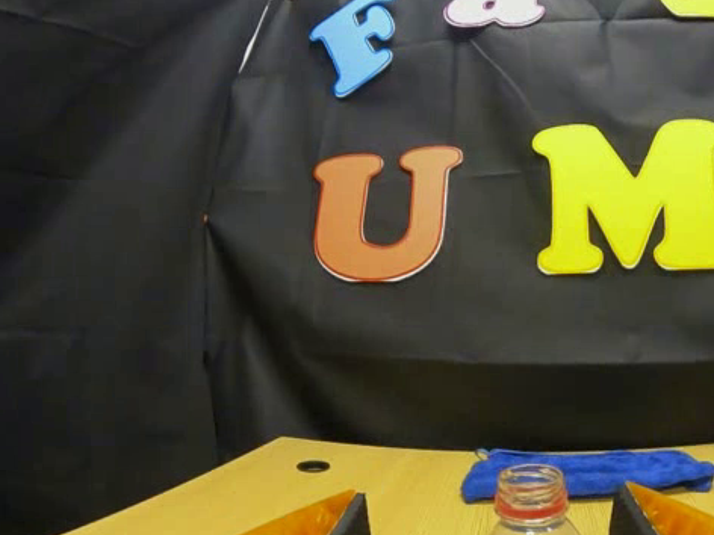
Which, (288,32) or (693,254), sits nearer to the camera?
(693,254)

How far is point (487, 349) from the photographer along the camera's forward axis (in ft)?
2.459

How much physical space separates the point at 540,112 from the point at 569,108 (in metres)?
0.053

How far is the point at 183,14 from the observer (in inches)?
37.28

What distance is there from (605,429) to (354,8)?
1175 millimetres

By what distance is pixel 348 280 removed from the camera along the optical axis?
34.70 inches

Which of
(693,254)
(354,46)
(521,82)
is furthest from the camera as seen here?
(354,46)

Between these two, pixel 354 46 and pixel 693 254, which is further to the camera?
pixel 354 46

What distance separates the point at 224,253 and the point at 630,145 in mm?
809

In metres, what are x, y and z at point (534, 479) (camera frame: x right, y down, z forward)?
(0.065, 0.094, 0.162)

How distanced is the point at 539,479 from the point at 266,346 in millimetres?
826

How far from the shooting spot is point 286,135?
1010mm

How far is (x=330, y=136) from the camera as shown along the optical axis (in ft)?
3.218

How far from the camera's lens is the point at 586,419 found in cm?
66.9

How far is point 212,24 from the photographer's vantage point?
3.338 ft

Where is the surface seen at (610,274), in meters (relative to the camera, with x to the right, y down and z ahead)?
(0.395, 0.008, 0.684)

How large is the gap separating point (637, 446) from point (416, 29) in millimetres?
1043

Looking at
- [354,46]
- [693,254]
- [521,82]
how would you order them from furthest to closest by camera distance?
[354,46] > [521,82] > [693,254]

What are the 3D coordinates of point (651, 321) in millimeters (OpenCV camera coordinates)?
(449, 92, 640)

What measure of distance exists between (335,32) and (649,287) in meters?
0.950

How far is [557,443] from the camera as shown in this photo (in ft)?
2.252

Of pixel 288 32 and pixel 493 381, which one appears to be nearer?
pixel 493 381

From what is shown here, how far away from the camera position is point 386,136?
92.3cm
